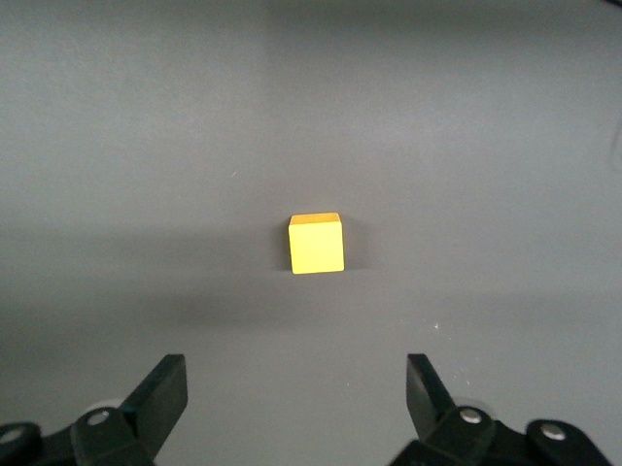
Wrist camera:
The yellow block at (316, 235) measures 2.0 inches across.
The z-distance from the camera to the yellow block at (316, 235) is 14.2 inches.
